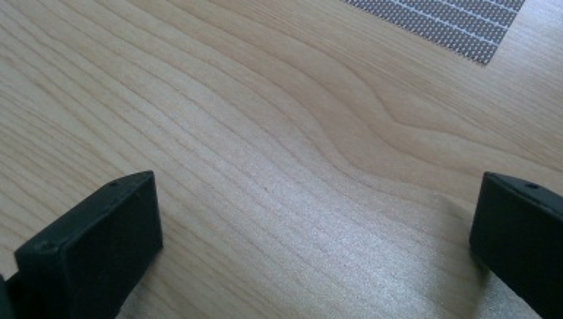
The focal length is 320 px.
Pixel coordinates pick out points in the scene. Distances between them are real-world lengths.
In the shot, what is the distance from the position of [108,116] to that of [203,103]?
0.04 metres

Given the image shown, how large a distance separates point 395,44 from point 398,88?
0.92 inches

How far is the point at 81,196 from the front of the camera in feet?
0.34

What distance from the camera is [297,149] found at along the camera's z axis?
0.360ft

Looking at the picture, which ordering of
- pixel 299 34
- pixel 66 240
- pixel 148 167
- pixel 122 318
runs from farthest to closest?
pixel 299 34 → pixel 148 167 → pixel 122 318 → pixel 66 240

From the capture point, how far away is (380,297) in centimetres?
8.8

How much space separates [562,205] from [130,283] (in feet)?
0.30

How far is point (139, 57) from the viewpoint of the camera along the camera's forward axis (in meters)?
0.13

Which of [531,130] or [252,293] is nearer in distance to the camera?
[252,293]

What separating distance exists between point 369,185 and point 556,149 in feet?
0.22

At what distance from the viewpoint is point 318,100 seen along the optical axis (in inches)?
4.70

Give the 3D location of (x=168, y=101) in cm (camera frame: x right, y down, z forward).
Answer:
(-4.2, -2.2, 12.0)

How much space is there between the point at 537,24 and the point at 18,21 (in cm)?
22.7

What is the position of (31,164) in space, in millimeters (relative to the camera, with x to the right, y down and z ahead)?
(-85, 2, 109)

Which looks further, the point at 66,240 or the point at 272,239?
the point at 272,239

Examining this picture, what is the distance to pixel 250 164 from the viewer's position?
0.353 feet

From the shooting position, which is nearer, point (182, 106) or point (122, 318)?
point (122, 318)

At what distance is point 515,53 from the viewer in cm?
12.9

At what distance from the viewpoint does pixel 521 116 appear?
0.377ft

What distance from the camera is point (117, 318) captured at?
0.284 feet

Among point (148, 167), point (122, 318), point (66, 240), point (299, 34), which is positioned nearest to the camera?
point (66, 240)

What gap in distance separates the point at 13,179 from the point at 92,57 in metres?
0.06

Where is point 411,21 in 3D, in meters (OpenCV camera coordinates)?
(0.057, -0.060, 0.138)
